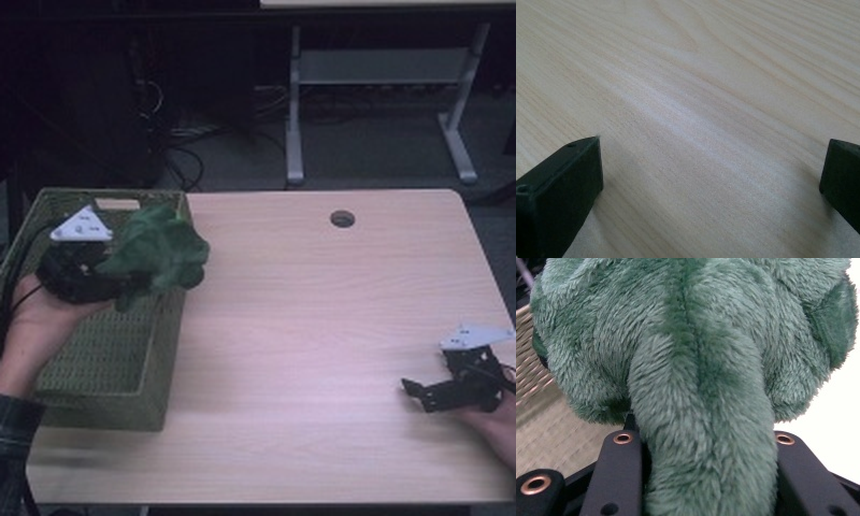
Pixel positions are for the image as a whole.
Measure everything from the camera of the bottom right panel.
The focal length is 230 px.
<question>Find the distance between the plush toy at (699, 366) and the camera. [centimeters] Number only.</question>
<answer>7.0</answer>
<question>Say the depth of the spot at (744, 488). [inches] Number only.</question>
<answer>2.5</answer>
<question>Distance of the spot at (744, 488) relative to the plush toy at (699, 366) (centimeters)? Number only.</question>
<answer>3.6</answer>
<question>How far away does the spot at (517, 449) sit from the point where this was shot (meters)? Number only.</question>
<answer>0.270</answer>
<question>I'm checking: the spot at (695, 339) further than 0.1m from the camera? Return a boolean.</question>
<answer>False</answer>
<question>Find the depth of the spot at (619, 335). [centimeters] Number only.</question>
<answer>7.8</answer>
